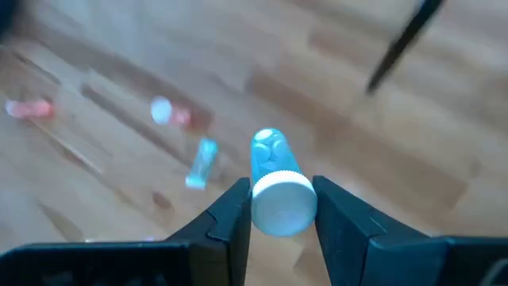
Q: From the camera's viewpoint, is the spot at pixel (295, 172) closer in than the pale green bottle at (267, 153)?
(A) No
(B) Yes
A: B
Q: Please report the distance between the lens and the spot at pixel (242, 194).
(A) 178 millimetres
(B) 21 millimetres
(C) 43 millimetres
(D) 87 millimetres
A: D
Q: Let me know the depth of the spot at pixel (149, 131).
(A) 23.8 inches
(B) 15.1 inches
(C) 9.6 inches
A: B
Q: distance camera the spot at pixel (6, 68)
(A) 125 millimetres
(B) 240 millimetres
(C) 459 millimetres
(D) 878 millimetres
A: C
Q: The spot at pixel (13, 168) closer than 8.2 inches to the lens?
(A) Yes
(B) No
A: B
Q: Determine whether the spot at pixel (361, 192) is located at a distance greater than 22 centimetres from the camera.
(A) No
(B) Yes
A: B
